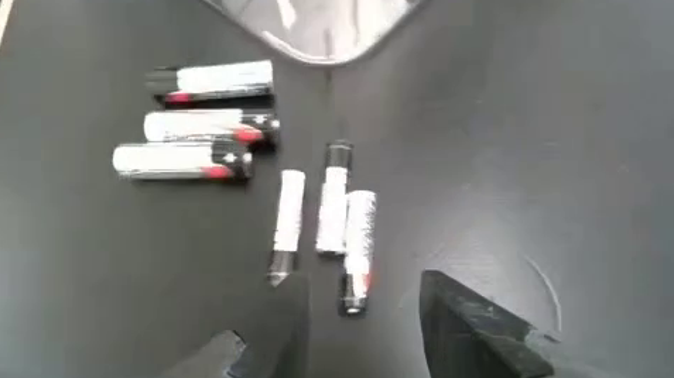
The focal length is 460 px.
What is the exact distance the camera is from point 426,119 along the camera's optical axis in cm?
19.4

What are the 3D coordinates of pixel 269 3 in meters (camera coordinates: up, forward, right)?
(0.087, 0.218, -0.032)

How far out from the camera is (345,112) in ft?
0.639

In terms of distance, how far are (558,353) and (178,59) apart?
191 mm

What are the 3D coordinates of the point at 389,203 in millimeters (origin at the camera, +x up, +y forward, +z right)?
(-6, 178, 20)

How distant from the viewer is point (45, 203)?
177mm

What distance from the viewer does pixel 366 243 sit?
0.555ft

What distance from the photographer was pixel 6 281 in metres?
0.163

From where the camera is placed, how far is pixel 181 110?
19.5 cm

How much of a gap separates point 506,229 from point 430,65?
3.09 inches

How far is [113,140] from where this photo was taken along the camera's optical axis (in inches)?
7.43

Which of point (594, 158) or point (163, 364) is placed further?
point (594, 158)

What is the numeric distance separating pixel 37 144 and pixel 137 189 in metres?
0.051

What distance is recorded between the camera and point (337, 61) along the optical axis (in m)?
0.205

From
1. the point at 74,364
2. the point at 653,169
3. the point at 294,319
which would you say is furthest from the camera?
the point at 653,169

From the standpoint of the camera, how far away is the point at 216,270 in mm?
167

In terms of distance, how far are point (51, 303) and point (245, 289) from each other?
7.2cm

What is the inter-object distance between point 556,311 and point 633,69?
11.5cm

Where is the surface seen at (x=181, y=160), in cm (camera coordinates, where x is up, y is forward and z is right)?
(1.1, 17.5, -6.0)

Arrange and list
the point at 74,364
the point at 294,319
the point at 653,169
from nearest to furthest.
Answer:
the point at 294,319, the point at 74,364, the point at 653,169

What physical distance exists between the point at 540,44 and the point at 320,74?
0.098 metres

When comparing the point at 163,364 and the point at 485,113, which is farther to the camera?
the point at 485,113

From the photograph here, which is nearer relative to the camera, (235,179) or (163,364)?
(163,364)
